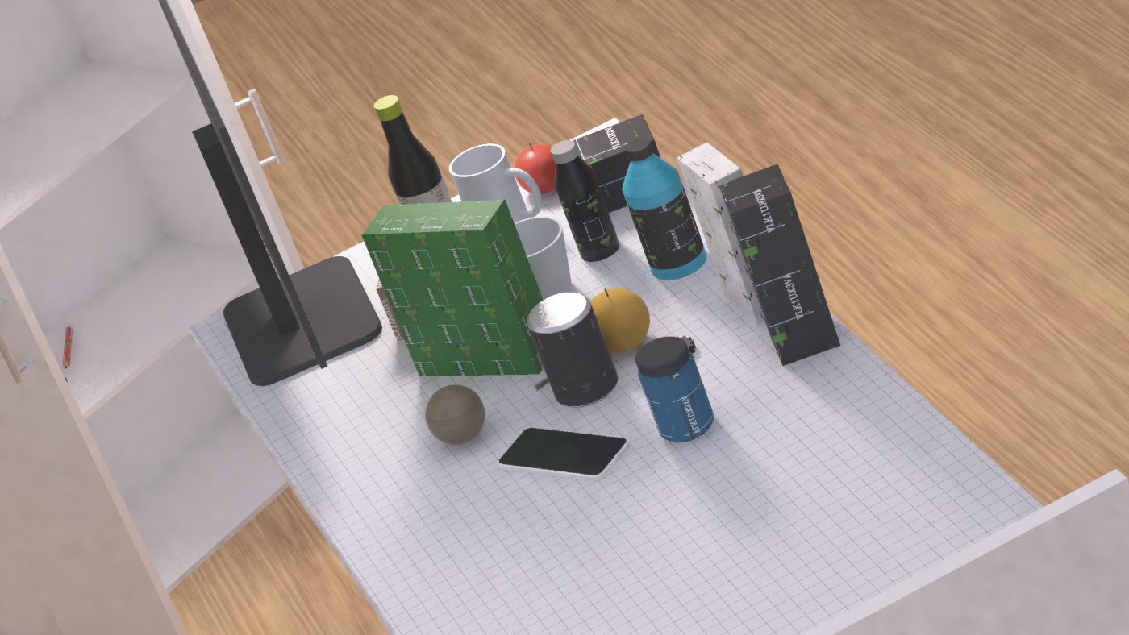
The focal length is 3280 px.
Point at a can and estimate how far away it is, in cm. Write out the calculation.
Pixel: (572, 350)
Opposite edges: (552, 295), (592, 403)
Apparent size = √((592 - 552)² + (403 - 295)²) = 115 px
Actual size ≈ 12.7 cm
Distance from the camera = focal length × actual size / apparent size = 3280 × 12.7 / 115 = 362.2 cm
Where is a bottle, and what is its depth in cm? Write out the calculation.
Pixel: (661, 213)
Opposite edges: (635, 139), (683, 276)
Apparent size = √((683 - 635)² + (276 - 139)²) = 145 px
Actual size ≈ 17.4 cm
Distance from the camera = focal length × actual size / apparent size = 3280 × 17.4 / 145 = 393.6 cm
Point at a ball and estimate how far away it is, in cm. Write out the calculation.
Pixel: (455, 414)
Opposite edges: (433, 435), (476, 393)
Apparent size = √((476 - 433)² + (435 - 393)²) = 60 px
Actual size ≈ 6.6 cm
Distance from the camera = focal length × actual size / apparent size = 3280 × 6.6 / 60 = 360.8 cm
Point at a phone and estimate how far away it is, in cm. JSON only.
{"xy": [564, 454], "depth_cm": 355.1}
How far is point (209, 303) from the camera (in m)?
4.722
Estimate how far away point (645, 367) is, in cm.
346.6
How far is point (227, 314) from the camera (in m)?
4.034
